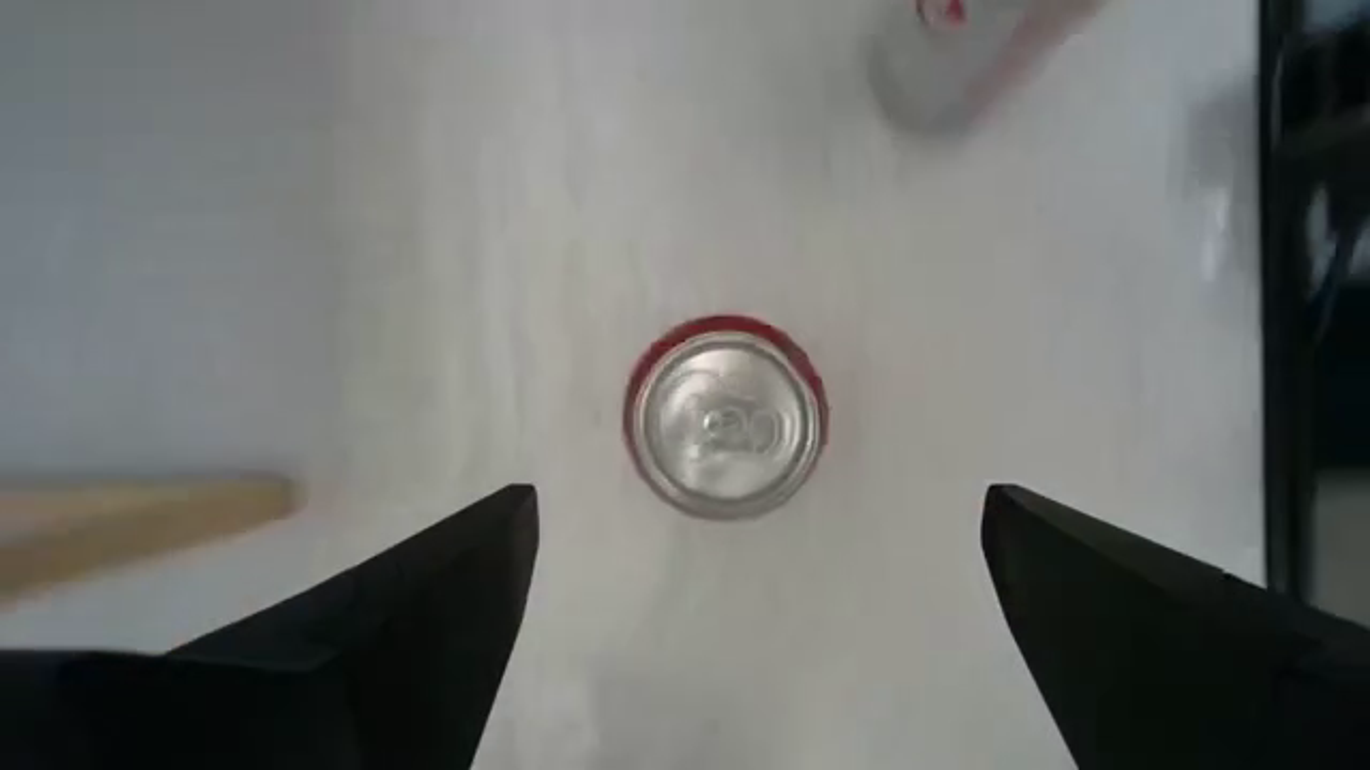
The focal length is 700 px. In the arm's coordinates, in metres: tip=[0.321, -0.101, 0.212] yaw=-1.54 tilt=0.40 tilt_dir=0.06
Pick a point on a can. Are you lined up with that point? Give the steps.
Can: at (724, 398)
Spot straight below the gripper: (722, 455)
Error right in the picture ≈ 0.001 m
Error up in the picture ≈ 0.026 m
Picture right, in the arm's axes = (cos(yaw), sin(yaw)) = (cos(-1.54), sin(-1.54)) = (0.031, -1.000)
Picture up, in the arm's axes = (-sin(yaw), cos(yaw)) = (1.000, 0.031)
Move = error right · picture right + error up · picture up = 0.001 · (0.031, -1.000) + 0.026 · (1.000, 0.031) = (0.026, 0.000) m
Target = tip + move = (0.321, -0.101) + (0.026, 0.000) = (0.347, -0.101) m
Distance to move = √(0.026² + 0.000²) = 0.026 m
Lined up (within 0.02 m)? 0.026 ≥ 0.02, so no
